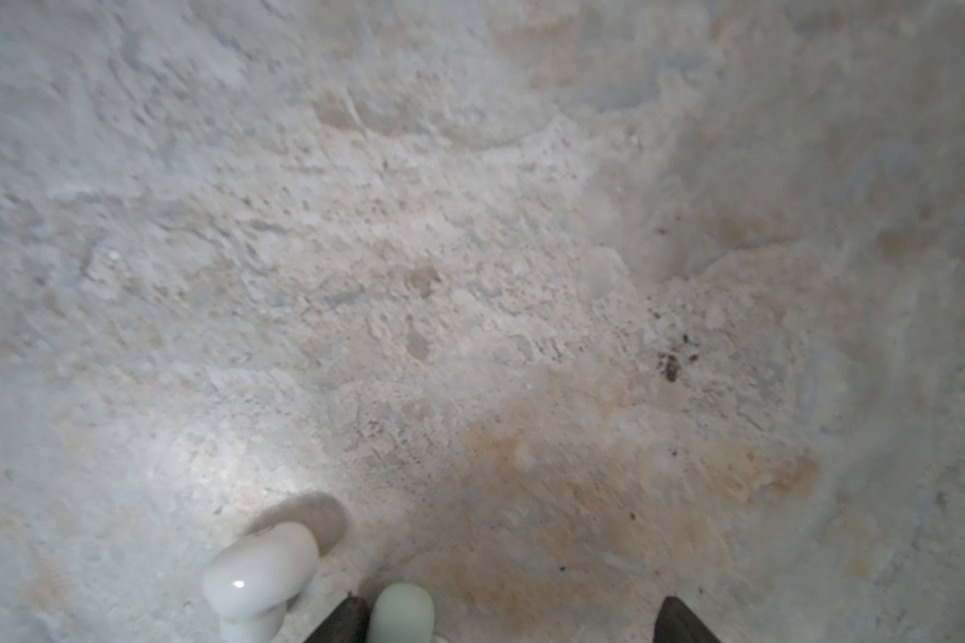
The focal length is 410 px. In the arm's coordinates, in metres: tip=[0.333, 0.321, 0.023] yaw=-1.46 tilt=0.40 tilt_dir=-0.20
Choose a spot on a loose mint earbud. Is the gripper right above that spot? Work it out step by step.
Loose mint earbud: pixel (399, 639)
Spot straight below the gripper: (505, 599)
Gap right in the image ≈ -0.024 m
Gap up in the image ≈ 0.000 m
Image right, in the arm's axes = (cos(yaw), sin(yaw)) = (cos(-1.46), sin(-1.46)) = (0.111, -0.994)
Image up, in the arm's axes = (-sin(yaw), cos(yaw)) = (0.994, 0.111)
Move = gap right × image right + gap up × image up = -0.024 × (0.111, -0.994) + 0.000 × (0.994, 0.111) = (-0.003, 0.024) m
Target = tip + move = (0.333, 0.321) + (-0.003, 0.024) = (0.330, 0.345) m
Distance to move = √((-0.003)² + 0.024²) = 0.024 m
Lined up (within 0.02 m)? 0.024 ≥ 0.02, so no
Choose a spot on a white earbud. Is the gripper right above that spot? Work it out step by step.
White earbud: pixel (258, 580)
Spot straight below the gripper: (505, 599)
Gap right in the image ≈ -0.051 m
Gap up in the image ≈ 0.015 m
Image right, in the arm's axes = (cos(yaw), sin(yaw)) = (cos(-1.46), sin(-1.46)) = (0.111, -0.994)
Image up, in the arm's axes = (-sin(yaw), cos(yaw)) = (0.994, 0.111)
Move = gap right × image right + gap up × image up = -0.051 × (0.111, -0.994) + 0.015 × (0.994, 0.111) = (0.009, 0.052) m
Target = tip + move = (0.333, 0.321) + (0.009, 0.052) = (0.342, 0.373) m
Distance to move = √(0.009² + 0.052²) = 0.053 m
Lined up (within 0.02 m)? 0.053 ≥ 0.02, so no
